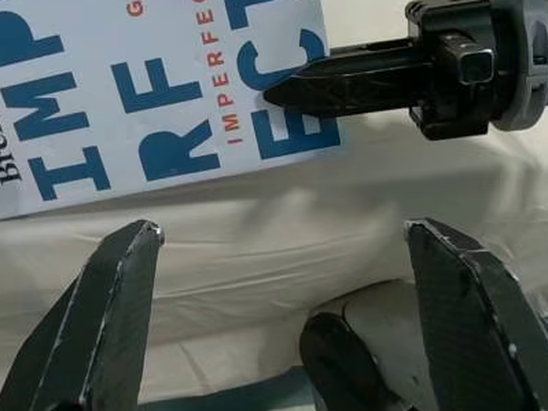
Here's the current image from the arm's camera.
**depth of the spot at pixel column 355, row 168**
Around 31.2 centimeters.

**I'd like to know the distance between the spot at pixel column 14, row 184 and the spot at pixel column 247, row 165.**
Around 11.9 centimeters.

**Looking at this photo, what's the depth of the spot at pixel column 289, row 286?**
Around 35.3 centimeters.

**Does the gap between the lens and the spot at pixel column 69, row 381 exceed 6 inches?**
No.

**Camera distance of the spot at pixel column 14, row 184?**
Around 27.7 centimeters.

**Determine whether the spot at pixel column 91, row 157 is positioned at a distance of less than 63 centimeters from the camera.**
Yes.

